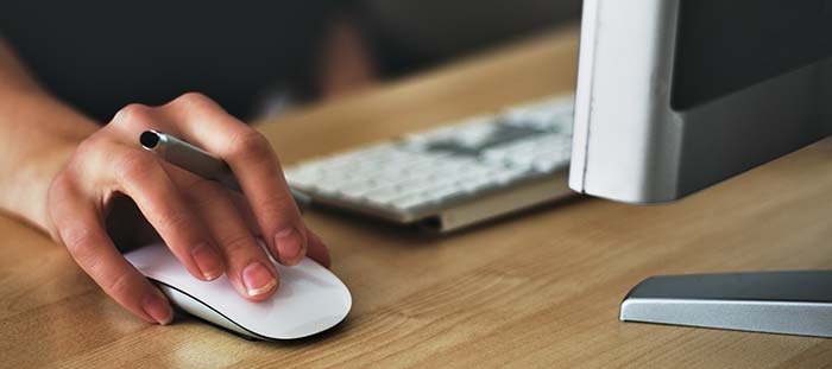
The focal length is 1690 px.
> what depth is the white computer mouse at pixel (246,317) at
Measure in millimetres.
Around 781 millimetres.
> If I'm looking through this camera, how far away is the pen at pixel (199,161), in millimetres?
Around 815 millimetres.
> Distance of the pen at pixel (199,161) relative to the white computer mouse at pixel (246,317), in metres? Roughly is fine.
Around 0.08 metres.
